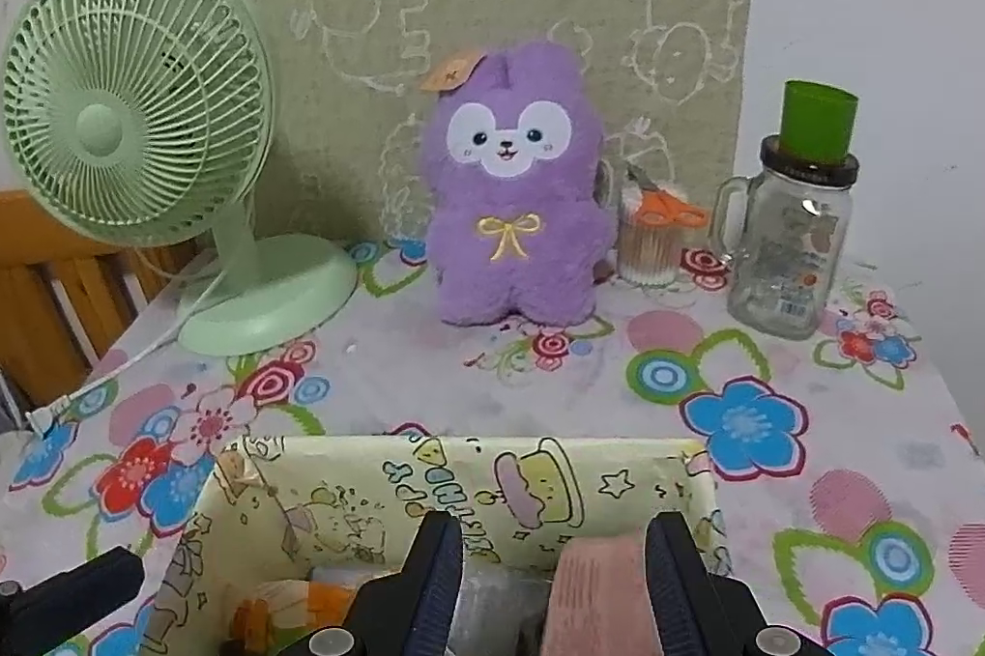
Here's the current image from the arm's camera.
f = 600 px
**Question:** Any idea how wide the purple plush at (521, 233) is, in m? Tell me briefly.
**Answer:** Best guess: 0.119 m.

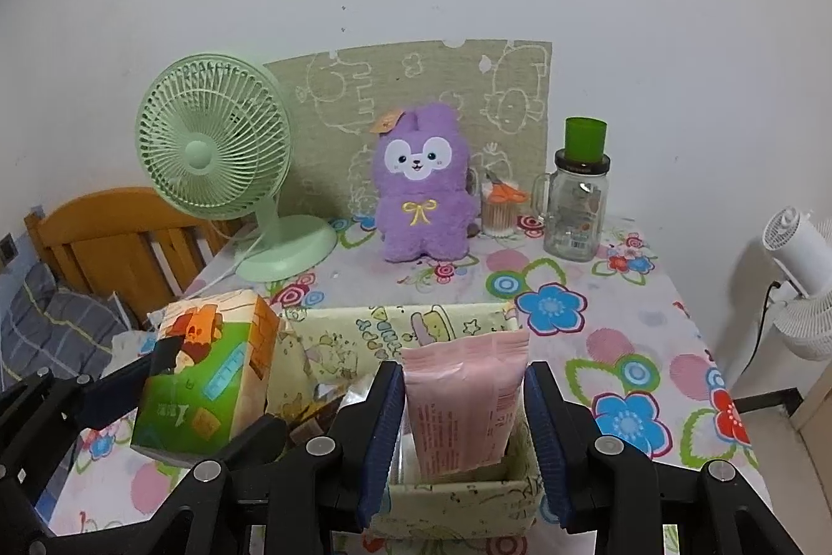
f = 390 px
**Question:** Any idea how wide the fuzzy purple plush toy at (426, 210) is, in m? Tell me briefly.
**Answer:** Best guess: 0.120 m.

